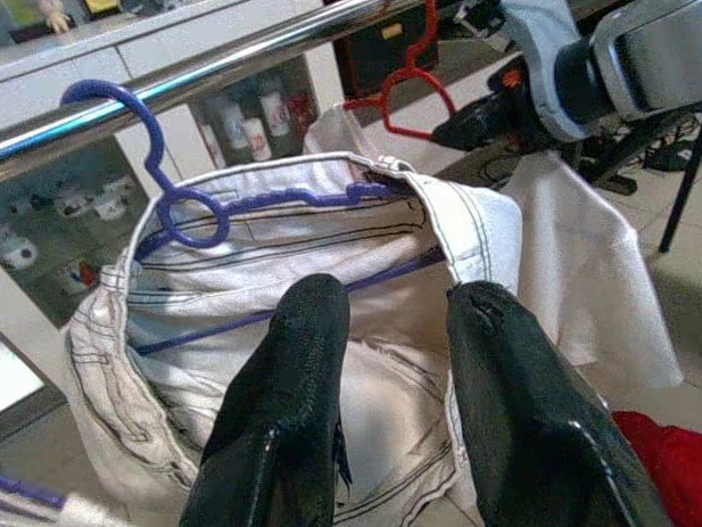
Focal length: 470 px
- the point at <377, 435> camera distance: 34.5 centimetres
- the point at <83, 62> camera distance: 64.5 centimetres
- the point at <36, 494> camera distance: 18.8 centimetres
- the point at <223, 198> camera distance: 27.1 centimetres
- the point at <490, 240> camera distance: 24.5 centimetres
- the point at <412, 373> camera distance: 34.0 centimetres
